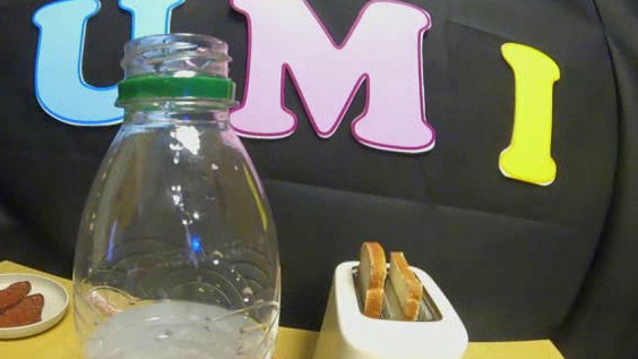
What is the depth value of the toaster at column 390, row 338 (millimeters)? A rough figure will do.

262

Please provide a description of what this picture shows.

The picture shows a clear open bottle, a small toaster holding two slices of bread, and a dish of brown items on a yellowish surface, with colorful letters on a dark backdrop behind them.

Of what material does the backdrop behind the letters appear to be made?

The backdrop appears to be made of dark fabric.

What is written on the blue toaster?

The toaster is white, with no visible writing.

From this vantage point, how far off is the uncapped bottle at column 178, row 285 (millimeters)? A rough figure will do.

82

Is it more than 60 millimetres from the camera to the spot at column 131, row 327? Answer yes or no.

Yes

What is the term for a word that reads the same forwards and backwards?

A palindrome.

